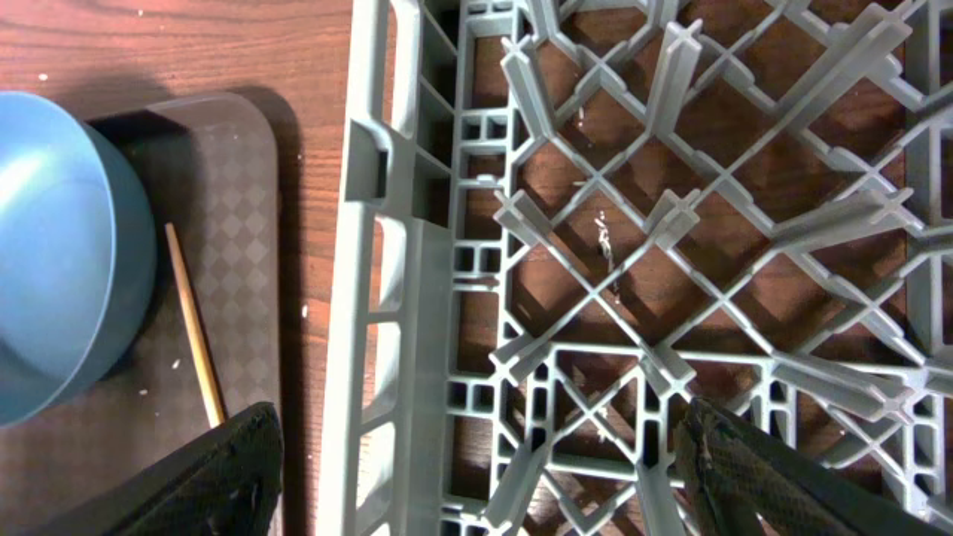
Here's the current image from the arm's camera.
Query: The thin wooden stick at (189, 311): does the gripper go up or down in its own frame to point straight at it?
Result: Move the gripper down.
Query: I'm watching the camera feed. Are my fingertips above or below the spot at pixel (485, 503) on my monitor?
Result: The fingertips appear above the spot at pixel (485, 503) in the frame.
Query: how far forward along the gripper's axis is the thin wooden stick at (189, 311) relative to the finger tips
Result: About 18.6 cm.
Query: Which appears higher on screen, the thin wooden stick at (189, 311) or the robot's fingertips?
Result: The thin wooden stick at (189, 311) is higher in the picture.
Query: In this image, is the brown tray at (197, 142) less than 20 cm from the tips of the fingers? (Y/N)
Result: N.
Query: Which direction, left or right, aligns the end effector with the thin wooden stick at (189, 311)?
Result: The thin wooden stick at (189, 311)? left.
